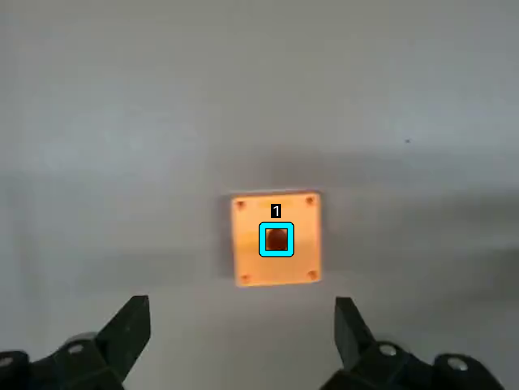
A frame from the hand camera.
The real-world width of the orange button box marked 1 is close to 7 cm.
